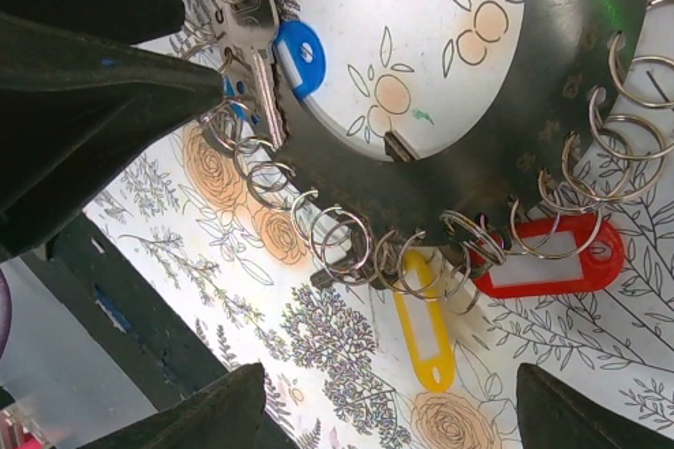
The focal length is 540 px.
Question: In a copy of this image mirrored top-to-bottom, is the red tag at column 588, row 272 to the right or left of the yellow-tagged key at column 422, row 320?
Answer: Right

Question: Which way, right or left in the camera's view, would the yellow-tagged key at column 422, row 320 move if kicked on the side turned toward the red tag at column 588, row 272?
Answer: Left

